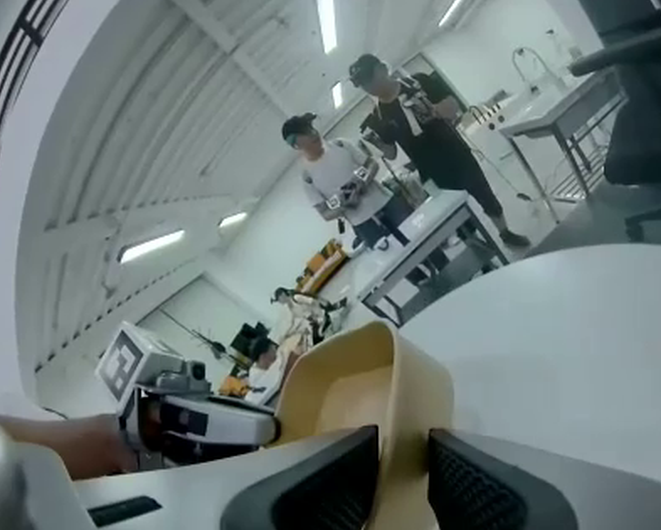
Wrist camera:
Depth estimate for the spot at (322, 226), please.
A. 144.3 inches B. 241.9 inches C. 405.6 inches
B

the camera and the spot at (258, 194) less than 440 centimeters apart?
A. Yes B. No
B

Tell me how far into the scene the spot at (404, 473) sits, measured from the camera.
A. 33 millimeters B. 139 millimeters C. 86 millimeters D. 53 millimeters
C

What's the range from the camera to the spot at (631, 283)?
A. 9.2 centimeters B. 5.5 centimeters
A

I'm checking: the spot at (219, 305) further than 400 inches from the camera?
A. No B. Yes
A

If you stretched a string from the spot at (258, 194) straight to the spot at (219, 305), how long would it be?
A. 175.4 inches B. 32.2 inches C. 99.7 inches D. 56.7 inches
C

